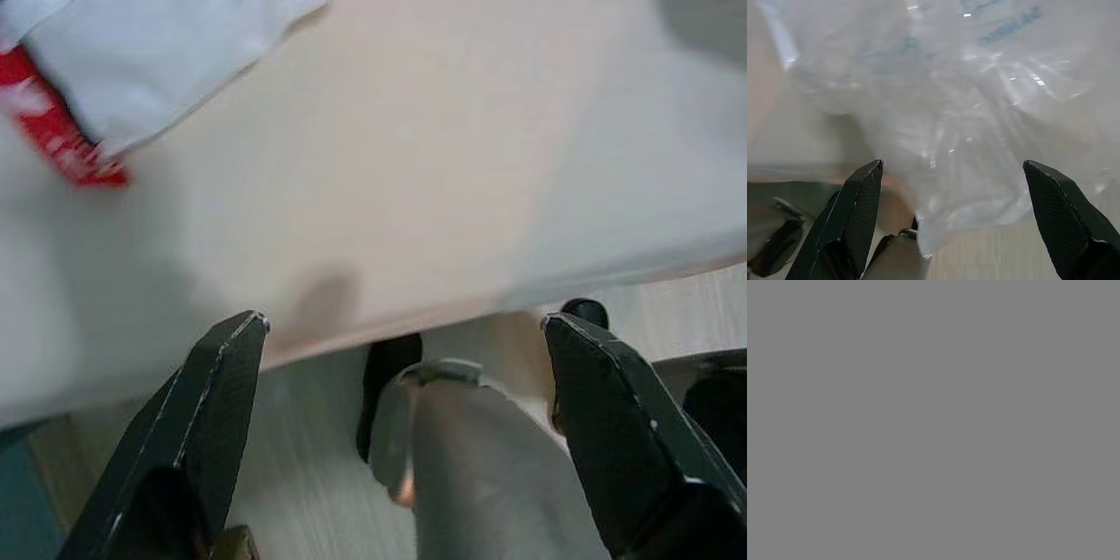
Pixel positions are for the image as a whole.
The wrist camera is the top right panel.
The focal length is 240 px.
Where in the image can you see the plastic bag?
(981, 105)

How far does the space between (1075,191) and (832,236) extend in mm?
78

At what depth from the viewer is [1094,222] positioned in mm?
68

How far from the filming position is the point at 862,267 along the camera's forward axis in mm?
77

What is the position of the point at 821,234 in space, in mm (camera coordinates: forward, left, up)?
(66, 31, -27)

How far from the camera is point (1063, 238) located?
0.255 ft

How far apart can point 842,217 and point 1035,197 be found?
7.7cm

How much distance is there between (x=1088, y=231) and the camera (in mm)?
66

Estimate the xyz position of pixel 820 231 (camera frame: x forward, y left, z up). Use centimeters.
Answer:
(6.7, 3.2, -2.7)

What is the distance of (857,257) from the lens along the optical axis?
74 mm

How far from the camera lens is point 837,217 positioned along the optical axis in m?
0.070

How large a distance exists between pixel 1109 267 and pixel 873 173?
0.083 m

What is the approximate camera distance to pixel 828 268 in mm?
65

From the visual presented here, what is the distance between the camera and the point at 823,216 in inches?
2.81

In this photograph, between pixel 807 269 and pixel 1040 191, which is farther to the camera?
pixel 1040 191
